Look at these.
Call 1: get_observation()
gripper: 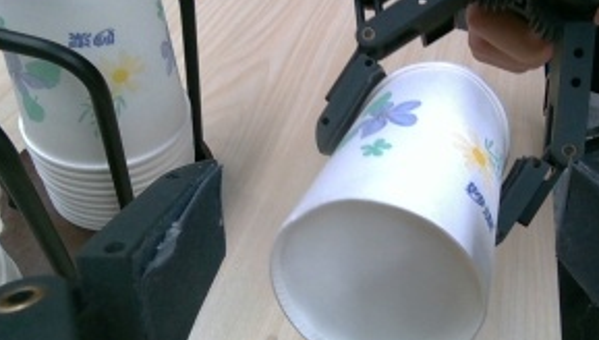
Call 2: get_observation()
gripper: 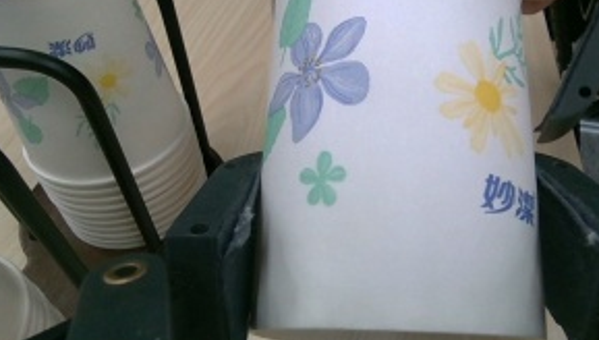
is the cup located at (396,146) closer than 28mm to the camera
nope
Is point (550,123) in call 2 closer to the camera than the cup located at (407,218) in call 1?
nope
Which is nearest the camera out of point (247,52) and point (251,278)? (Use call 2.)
point (251,278)
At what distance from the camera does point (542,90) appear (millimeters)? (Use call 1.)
396mm
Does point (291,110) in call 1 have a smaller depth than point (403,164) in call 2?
nope
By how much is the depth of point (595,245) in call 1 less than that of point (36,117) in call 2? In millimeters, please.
99mm
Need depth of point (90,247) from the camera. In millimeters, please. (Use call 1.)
69mm
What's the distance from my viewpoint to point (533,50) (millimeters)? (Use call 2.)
376mm
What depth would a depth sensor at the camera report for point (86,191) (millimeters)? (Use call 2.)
201mm
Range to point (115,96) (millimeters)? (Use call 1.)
180mm
